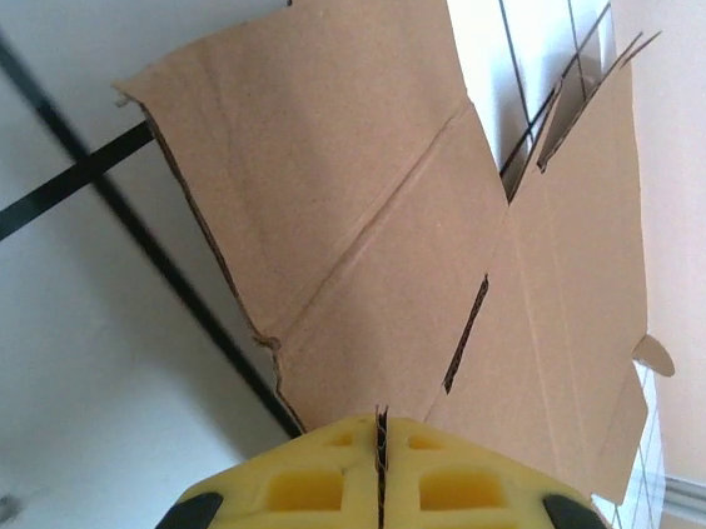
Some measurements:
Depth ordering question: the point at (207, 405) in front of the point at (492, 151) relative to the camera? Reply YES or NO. YES.
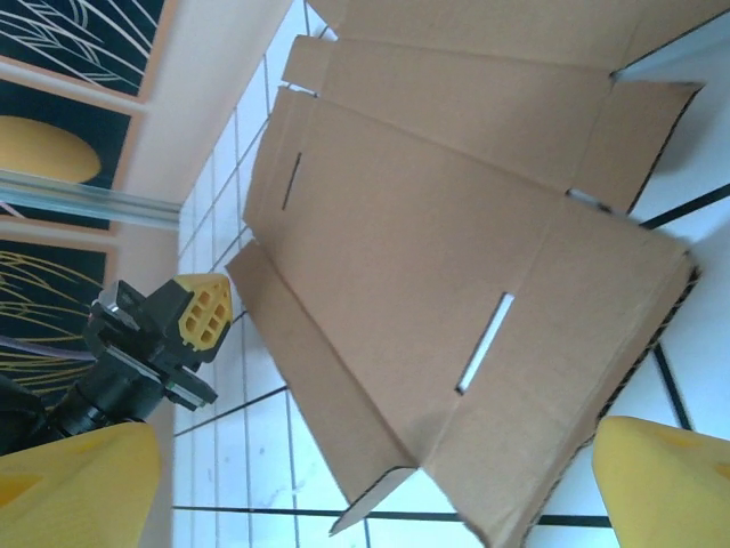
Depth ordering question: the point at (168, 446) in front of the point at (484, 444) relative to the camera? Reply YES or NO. NO.
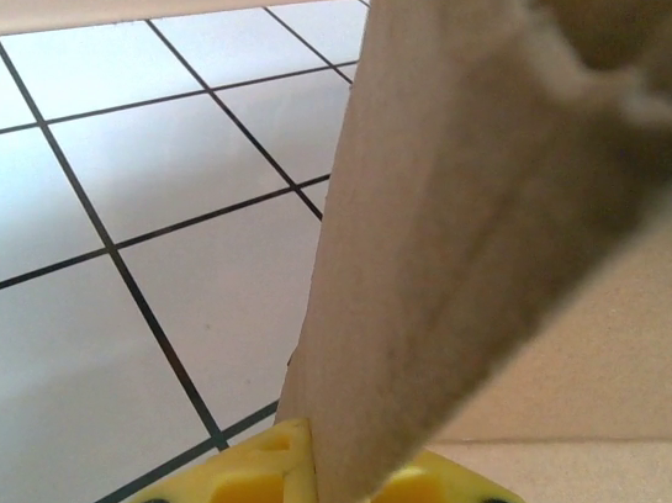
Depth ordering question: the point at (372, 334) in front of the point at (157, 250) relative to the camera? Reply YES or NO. YES.
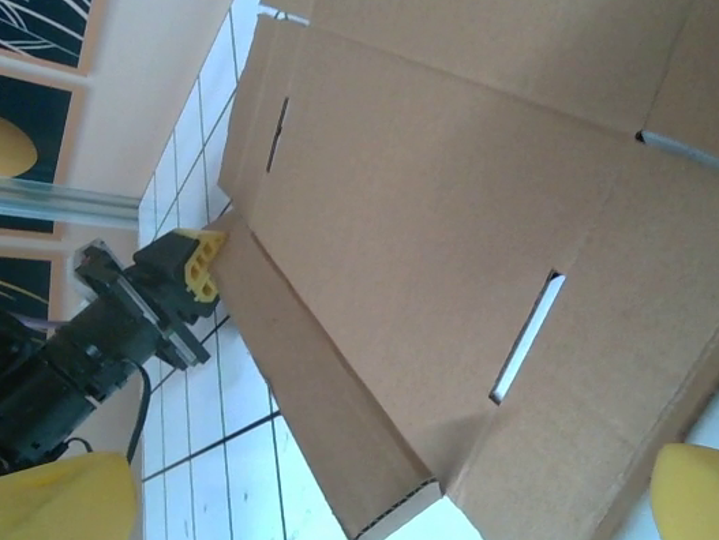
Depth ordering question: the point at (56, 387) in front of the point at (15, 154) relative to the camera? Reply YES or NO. YES.
